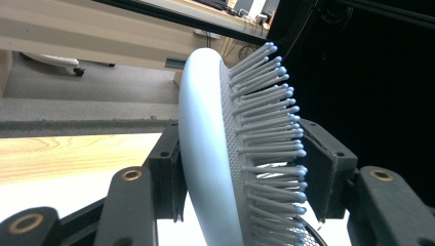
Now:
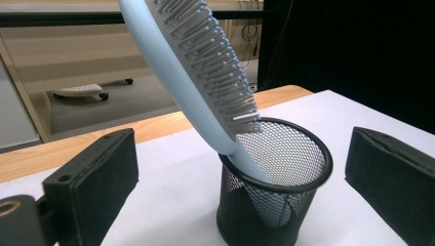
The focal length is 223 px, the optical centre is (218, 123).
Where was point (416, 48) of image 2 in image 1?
[390, 119]
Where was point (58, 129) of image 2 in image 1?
[13, 94]
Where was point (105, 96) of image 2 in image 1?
[79, 72]
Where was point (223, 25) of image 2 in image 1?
[223, 39]
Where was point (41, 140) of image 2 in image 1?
out of view
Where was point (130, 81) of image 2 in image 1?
[113, 65]
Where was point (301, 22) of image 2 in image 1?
[297, 61]
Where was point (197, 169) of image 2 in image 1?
[174, 222]
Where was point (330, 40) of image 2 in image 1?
[319, 86]
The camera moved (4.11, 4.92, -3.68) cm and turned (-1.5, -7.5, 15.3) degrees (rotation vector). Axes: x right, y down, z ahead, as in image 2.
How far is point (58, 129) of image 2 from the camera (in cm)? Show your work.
Match in image 1: (13, 94)
Lens distortion: small
With the camera's turn undone = (13, 94) rotated by (1.5, 7.5, -15.3) degrees = (60, 137)
Parallax in y = 137 − 129 = 8 px, too small to triangulate
Depth ≈ 138.9 cm
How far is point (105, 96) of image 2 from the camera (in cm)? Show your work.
Match in image 1: (79, 72)
Lens distortion: small
With the camera's turn undone = (79, 72) rotated by (1.5, 7.5, -15.3) degrees = (108, 102)
Parallax in y = 102 − 96 = 6 px, too small to triangulate
Depth ≈ 171.9 cm
